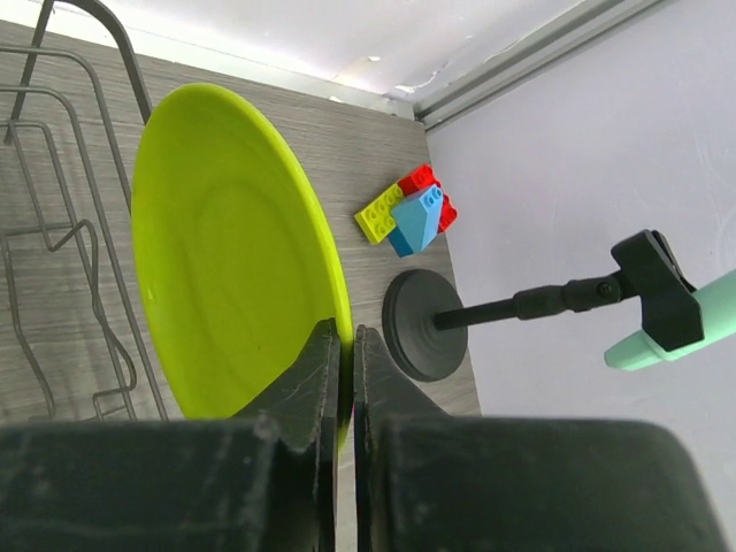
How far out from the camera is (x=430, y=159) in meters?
0.57

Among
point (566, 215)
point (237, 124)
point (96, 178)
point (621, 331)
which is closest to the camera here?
point (237, 124)

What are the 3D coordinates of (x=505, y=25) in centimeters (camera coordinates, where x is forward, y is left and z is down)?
(47.0, -12.9, -23.6)

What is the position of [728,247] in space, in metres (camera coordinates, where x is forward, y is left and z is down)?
(0.403, -0.290, -0.023)

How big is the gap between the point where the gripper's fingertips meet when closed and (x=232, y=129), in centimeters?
7.4

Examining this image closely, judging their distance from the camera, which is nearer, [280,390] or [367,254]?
[280,390]

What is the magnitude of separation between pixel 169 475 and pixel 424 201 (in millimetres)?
430

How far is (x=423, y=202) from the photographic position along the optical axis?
1.475ft

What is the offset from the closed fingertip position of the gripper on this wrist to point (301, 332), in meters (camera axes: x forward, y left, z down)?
(0.013, 0.015, 0.001)

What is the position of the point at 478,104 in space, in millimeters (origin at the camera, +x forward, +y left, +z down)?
(559, -124, -193)

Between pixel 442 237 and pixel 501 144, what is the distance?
0.397 ft

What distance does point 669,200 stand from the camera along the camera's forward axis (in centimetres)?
43.3

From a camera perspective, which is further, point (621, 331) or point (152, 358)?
point (621, 331)

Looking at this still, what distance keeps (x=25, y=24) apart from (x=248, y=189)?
255mm

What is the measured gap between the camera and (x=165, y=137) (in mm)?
175

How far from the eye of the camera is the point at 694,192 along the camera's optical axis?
16.54 inches

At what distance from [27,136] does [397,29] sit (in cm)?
30.6

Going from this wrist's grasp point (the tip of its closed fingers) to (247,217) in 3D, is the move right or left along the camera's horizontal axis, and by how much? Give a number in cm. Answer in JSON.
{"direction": "left", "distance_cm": 3.6}

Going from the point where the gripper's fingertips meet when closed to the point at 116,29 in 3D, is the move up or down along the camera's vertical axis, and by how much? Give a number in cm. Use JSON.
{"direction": "up", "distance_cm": 13.2}

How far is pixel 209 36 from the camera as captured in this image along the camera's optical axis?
1.287 feet

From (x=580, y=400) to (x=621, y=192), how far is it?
0.20m

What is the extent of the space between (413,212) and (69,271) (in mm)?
282

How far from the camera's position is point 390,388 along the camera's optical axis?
9.4 cm

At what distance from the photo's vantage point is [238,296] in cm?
18.4

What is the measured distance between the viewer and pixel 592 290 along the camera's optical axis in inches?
14.27

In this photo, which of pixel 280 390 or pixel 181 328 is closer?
pixel 280 390

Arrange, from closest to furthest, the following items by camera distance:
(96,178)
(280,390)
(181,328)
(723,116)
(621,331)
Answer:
(280,390), (181,328), (96,178), (723,116), (621,331)
